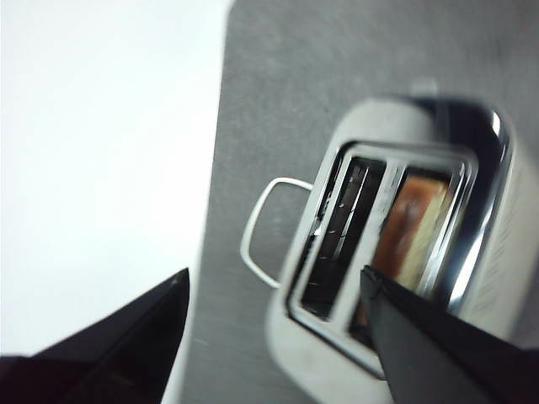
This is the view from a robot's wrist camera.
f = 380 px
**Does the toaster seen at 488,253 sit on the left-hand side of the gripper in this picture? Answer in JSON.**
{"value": false}

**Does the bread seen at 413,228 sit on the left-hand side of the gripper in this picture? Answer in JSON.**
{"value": false}

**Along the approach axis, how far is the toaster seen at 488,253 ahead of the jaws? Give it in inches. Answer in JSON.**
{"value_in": 4.9}

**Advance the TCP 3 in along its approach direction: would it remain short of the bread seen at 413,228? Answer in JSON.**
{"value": true}

